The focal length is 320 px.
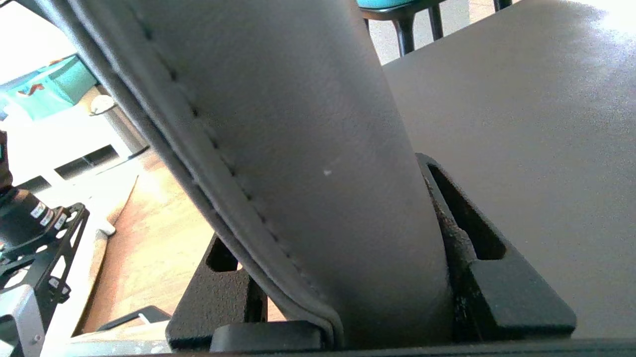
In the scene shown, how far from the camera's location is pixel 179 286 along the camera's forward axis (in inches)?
40.54

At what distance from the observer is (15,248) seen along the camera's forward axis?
547 millimetres

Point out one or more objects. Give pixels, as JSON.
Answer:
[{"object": "backrest", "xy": [298, 124]}]

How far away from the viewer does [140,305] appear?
1014 millimetres

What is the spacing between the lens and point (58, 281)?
0.53 metres

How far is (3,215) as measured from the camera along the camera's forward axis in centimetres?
52.5

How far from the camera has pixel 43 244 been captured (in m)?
0.56

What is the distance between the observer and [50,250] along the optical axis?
551 millimetres

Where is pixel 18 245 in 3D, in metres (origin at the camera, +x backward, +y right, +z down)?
(-0.549, -0.523, 0.112)

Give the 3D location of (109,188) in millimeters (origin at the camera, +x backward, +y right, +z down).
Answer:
(-1725, -1145, 42)

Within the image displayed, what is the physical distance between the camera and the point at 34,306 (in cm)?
47.1
